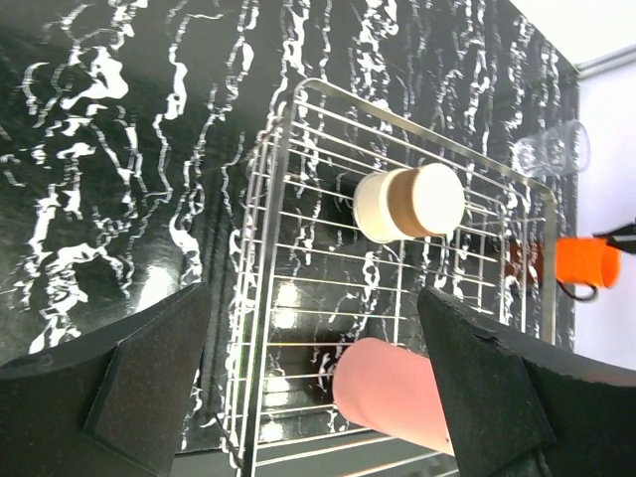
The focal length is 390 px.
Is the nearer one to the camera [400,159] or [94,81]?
[94,81]

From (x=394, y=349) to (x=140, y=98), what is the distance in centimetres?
31.1

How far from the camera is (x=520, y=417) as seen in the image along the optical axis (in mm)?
74

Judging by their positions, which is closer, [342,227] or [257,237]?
[257,237]

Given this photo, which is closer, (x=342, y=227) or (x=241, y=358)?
(x=241, y=358)

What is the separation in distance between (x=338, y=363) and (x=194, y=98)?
28.2 centimetres

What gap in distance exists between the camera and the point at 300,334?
0.39 m

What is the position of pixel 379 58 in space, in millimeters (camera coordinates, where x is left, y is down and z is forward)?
(-74, -229, 480)

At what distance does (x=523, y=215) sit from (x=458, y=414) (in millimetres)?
653

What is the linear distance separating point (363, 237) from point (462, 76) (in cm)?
32.6

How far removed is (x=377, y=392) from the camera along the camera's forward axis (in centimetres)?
33.5

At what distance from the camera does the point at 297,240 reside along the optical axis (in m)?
0.40

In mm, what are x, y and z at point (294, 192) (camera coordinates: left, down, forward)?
(25, -51, 398)

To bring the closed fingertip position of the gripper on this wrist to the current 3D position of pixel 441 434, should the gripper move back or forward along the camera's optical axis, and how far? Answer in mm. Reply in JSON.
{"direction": "forward", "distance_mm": 133}

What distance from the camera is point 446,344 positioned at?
11.6cm

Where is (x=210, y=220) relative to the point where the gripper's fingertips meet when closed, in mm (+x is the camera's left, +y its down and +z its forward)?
(95, -39, 196)

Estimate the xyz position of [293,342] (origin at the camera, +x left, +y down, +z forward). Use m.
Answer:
(0.026, 0.100, 0.389)

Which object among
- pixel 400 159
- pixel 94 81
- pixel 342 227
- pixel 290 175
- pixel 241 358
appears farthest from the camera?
pixel 400 159

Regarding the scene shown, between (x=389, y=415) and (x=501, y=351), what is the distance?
0.27m

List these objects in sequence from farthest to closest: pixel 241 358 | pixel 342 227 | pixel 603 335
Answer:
1. pixel 603 335
2. pixel 342 227
3. pixel 241 358

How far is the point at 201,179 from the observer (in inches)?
13.45

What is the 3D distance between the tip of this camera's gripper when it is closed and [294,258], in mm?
246

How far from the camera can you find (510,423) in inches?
3.07

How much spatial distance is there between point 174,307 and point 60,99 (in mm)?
259

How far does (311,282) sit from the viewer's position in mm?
405

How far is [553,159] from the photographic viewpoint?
0.62 m

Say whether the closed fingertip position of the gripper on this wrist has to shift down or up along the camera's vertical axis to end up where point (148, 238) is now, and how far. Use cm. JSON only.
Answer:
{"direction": "up", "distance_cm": 2.3}
